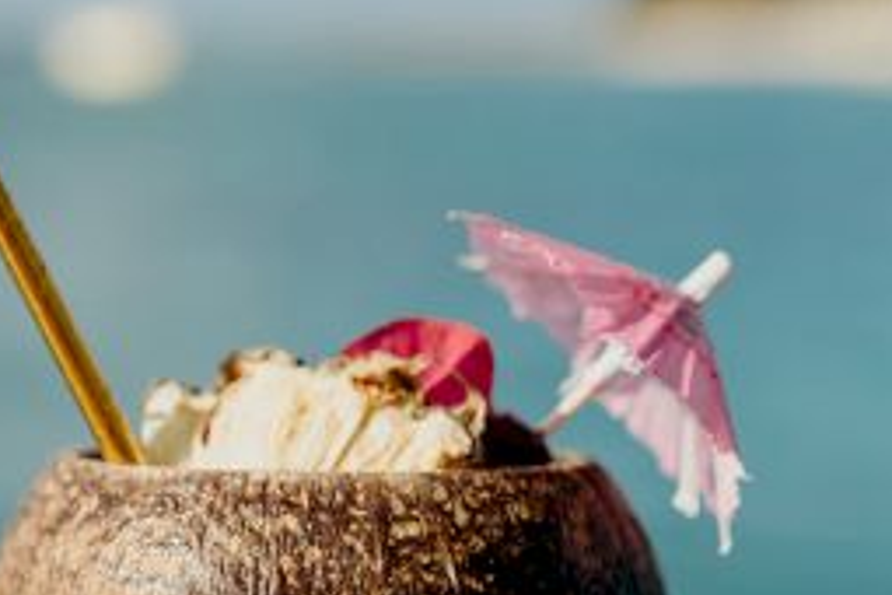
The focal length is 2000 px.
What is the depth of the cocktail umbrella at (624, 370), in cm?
33.8
